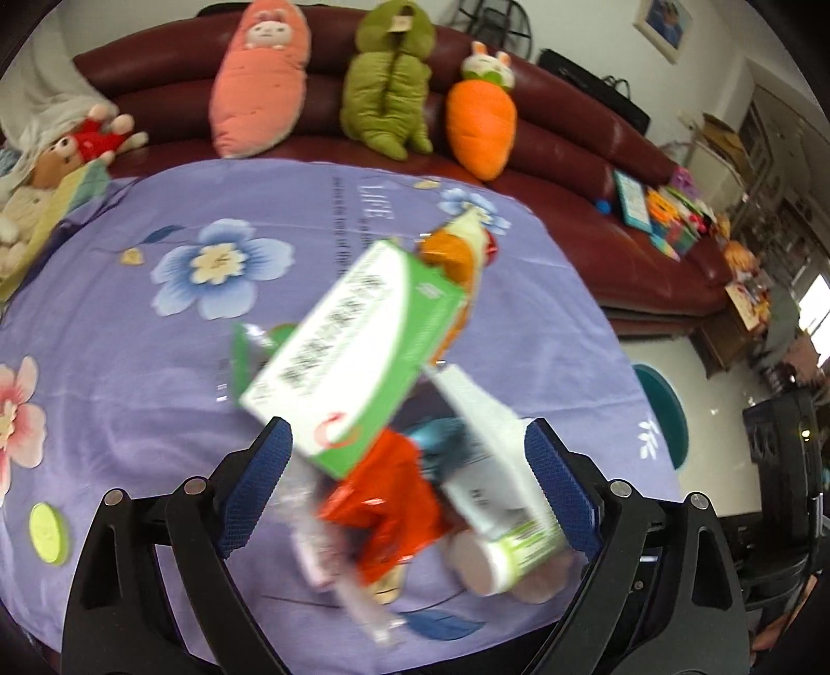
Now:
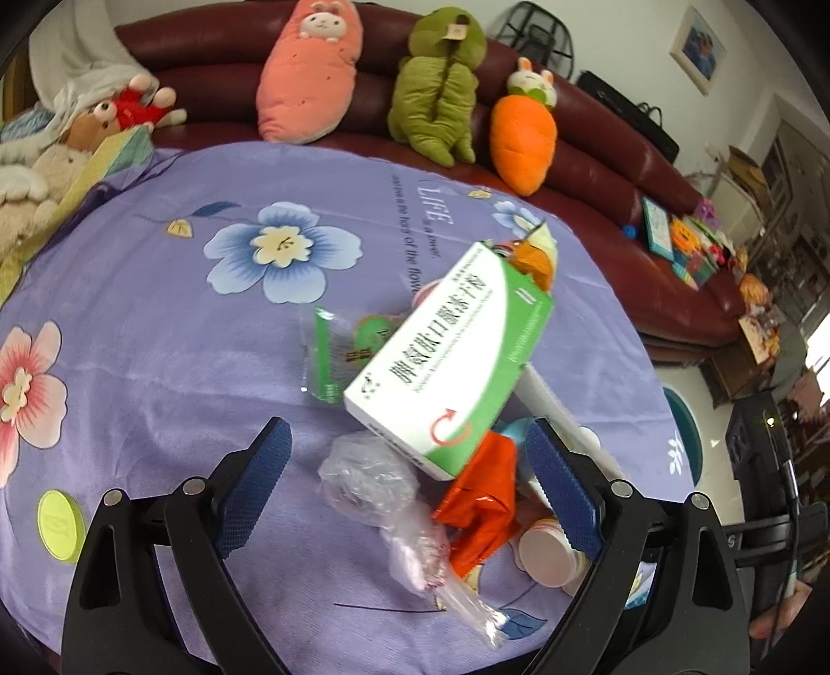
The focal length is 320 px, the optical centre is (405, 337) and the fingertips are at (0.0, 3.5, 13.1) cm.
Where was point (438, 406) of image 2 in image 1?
[324, 409]
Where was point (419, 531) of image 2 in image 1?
[312, 530]
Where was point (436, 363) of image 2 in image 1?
[326, 367]
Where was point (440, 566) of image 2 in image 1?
[333, 563]
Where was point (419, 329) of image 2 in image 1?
[309, 335]
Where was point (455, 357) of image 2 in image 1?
[346, 360]
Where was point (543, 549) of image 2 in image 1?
[473, 552]
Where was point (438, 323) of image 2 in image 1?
[331, 327]
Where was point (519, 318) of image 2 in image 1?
[420, 314]
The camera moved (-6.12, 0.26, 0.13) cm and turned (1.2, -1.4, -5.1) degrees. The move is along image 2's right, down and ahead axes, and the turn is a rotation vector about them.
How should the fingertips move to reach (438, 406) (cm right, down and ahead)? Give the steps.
Same point in image 1: (324, 409)
Lens distortion: small
Corrected for the turn = (324, 409) rotated by (-1.2, 1.4, 5.1) degrees = (326, 408)
Disparity in x = 326 - 438 = -112 px
Pixels from centre = 326 - 405 = -79 px
Depth = (focal length · move right - pixels from centre · move ahead) / disparity = (320 · (-6.12) - (-79) · 0.13) / (-112) = (-1958.4 - (-10.27)) / (-112) = -1948.13 / (-112) = 17.4 cm
Right of the camera = (x - centre x) · depth / focal length = (438 - 405) · 17.4 / 320 = 1.8 cm
Down from the camera = (y - centre y) · depth / focal length = (406 - 337) · 17.4 / 320 = 3.8 cm
Offset = (right, down, depth) - fingertips = (1.8, 3.8, 17.4) - (0.0, 3.5, 13.1) = (1.8, 0.3, 4.3) cm
Between the fingers? no
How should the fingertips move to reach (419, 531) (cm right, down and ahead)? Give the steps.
Same point in image 1: (312, 530)
Lens distortion: too large to triangulate
Estimated depth ≈ 14.3 cm
Right of the camera ≈ 0.7 cm
Down from the camera ≈ 10.0 cm
Offset = (right, down, depth) - fingertips = (0.7, 10.0, 14.3) - (0.0, 3.5, 13.1) = (0.7, 6.5, 1.2) cm
Between the fingers? no
